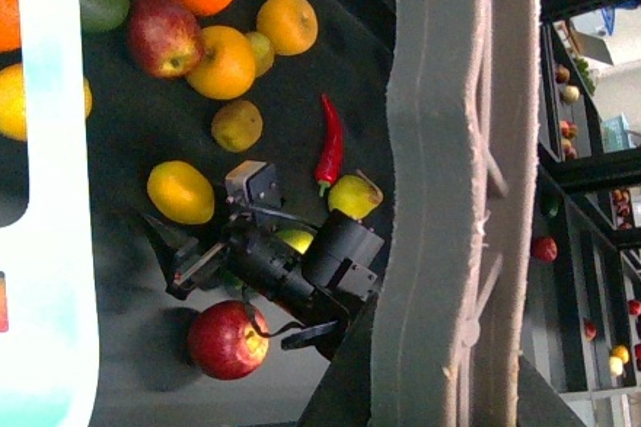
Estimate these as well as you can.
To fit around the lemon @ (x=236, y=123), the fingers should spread 6.2 cm.
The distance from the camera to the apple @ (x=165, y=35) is 57.3 cm.
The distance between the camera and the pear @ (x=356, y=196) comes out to 84.2 cm.
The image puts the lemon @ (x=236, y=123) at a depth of 67.0 cm.
